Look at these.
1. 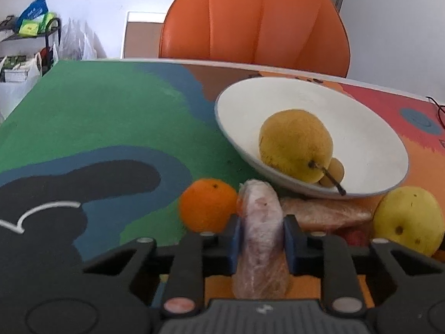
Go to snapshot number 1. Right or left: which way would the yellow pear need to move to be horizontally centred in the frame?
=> Left
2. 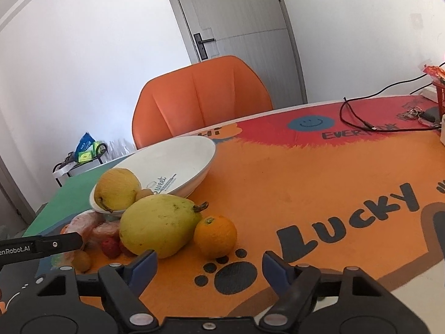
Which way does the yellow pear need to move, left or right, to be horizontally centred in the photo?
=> Right
